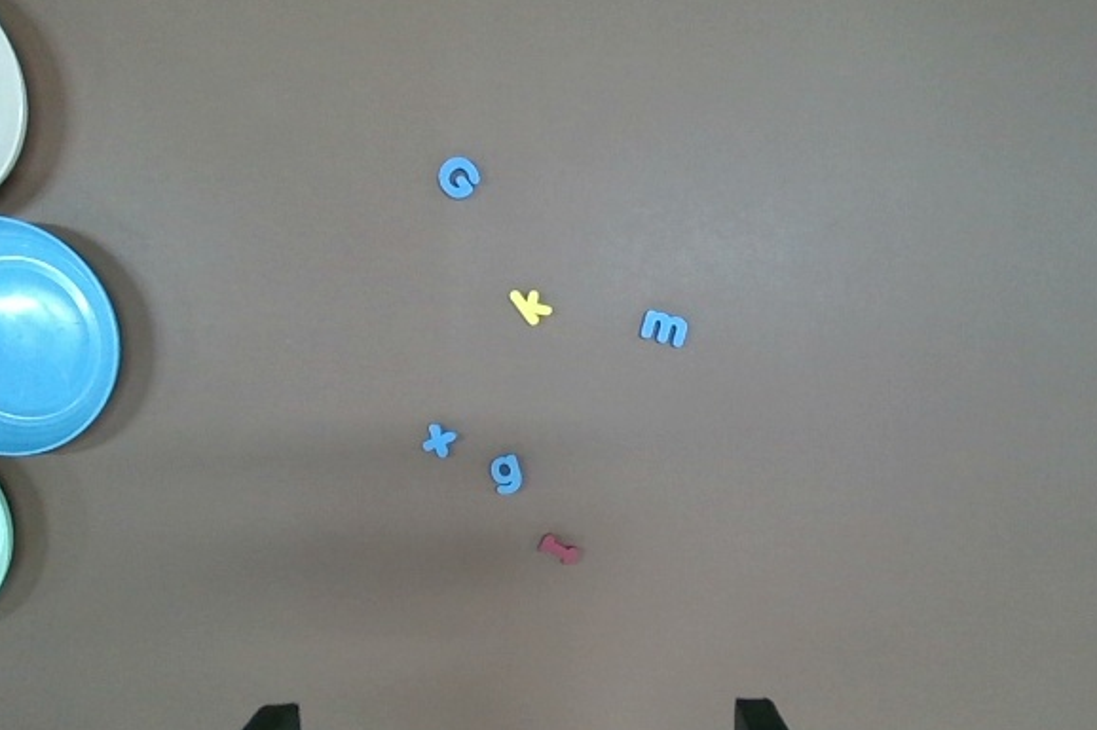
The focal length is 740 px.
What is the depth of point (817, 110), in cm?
58.7
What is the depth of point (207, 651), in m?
0.674
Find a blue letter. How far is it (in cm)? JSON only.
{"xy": [505, 471], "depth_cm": 63.9}
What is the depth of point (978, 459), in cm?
63.1
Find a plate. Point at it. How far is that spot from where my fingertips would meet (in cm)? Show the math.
Where the fingertips would meet: pixel (517, 713), depth ~ 16.4 cm
Plate: pixel (37, 328), depth ~ 62.1 cm
Forward = object depth - fingertip depth = 62.1 - 16.4 = 45.7 cm
Right of the fingertips ~ -44.1 cm
Down from the fingertips ~ -16.1 cm
Total distance = sqrt(forward**2 + right**2 + down**2) = sqrt(45.7**2 + (-44.1)**2 + (-16.1)**2) = 65.5 cm
